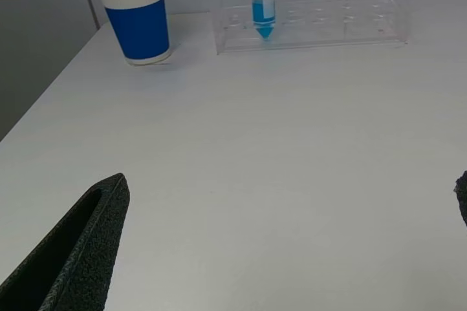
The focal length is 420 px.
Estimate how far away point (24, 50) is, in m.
0.775
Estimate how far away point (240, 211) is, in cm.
30.8
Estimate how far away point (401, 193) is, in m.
0.308
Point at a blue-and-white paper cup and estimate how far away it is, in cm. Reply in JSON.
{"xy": [135, 4], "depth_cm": 46.4}
